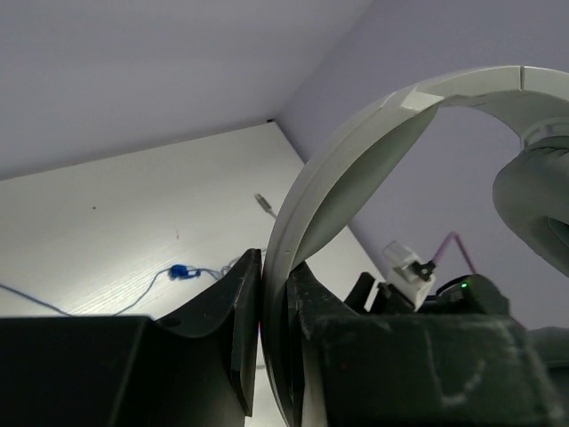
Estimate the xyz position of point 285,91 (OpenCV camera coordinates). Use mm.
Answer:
(-3, -322, 880)

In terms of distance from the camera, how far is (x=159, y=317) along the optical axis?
561 millimetres

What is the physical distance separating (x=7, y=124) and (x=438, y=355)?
0.58 m

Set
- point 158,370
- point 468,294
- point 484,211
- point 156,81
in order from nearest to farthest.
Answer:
point 158,370
point 468,294
point 156,81
point 484,211

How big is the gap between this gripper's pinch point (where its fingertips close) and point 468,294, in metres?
0.36

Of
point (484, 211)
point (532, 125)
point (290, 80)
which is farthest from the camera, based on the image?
point (290, 80)

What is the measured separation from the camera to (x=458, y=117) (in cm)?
71.9

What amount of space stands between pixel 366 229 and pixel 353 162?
0.86 m

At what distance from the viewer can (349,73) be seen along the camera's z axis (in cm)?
82.6

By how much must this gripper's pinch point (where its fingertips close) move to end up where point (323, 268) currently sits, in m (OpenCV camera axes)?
(0.092, 0.102, 0.679)

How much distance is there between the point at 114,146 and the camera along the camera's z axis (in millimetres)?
635

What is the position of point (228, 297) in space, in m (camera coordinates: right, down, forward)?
(-0.016, 0.021, 0.092)

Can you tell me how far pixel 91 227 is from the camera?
0.56 meters

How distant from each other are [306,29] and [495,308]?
589mm

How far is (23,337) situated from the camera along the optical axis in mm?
33

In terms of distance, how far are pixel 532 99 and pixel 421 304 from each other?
0.39 m

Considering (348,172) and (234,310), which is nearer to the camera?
(234,310)

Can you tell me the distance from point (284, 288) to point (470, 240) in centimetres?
79.6

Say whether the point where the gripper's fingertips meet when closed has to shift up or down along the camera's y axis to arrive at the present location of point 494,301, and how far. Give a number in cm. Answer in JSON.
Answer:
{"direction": "down", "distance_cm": 8.6}

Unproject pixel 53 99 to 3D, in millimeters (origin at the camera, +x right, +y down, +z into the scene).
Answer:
(-310, -158, 456)

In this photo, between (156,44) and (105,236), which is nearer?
(156,44)

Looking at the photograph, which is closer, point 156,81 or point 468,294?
point 468,294

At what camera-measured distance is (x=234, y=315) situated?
0.266 ft

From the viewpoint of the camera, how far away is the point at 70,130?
20.86 inches

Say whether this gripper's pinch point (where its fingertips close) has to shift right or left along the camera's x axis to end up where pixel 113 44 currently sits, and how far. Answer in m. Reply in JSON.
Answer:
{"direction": "left", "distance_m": 0.215}

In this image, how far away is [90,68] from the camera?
1.472 feet
